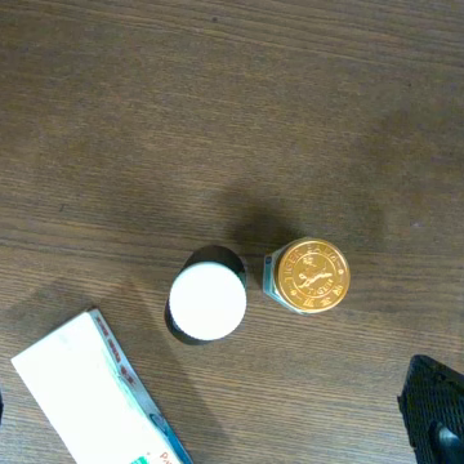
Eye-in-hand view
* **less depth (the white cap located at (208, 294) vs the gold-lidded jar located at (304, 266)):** white cap
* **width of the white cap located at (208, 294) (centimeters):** 3.0
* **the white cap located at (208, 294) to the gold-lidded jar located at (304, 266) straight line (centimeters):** 7.8
